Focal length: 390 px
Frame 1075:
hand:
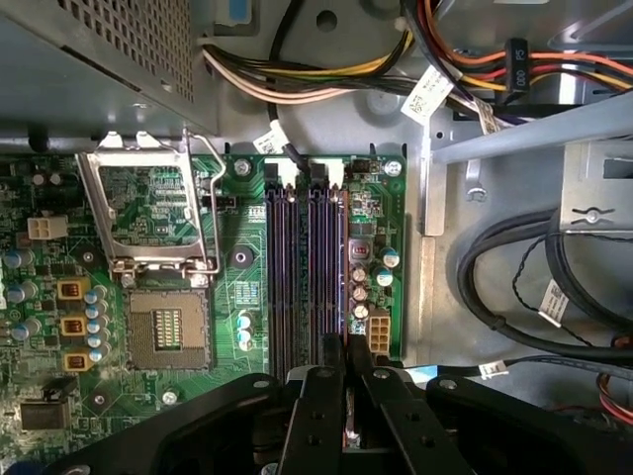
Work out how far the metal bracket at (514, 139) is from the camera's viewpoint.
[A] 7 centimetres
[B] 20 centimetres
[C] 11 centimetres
[C]

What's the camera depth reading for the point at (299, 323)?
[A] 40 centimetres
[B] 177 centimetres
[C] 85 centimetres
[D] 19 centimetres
[D]

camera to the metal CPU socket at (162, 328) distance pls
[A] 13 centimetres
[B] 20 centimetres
[B]

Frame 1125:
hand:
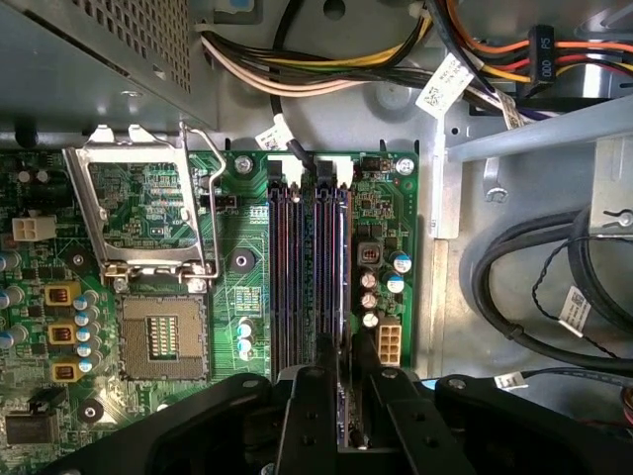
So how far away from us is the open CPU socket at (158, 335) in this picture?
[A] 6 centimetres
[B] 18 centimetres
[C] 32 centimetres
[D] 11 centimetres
[B]

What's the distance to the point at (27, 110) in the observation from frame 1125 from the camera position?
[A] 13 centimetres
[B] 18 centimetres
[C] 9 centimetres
[A]

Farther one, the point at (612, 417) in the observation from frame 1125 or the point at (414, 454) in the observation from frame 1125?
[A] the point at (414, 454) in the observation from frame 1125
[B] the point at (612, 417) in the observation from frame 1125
[B]

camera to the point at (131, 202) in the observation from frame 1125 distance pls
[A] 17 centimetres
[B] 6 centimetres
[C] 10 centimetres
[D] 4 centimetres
[A]

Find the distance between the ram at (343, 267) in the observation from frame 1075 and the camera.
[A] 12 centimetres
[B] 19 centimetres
[B]

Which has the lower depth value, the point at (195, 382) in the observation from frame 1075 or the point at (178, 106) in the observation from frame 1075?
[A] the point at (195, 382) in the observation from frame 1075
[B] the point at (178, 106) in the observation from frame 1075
[B]

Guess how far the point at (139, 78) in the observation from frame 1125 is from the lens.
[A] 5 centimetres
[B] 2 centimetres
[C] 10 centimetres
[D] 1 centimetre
[C]

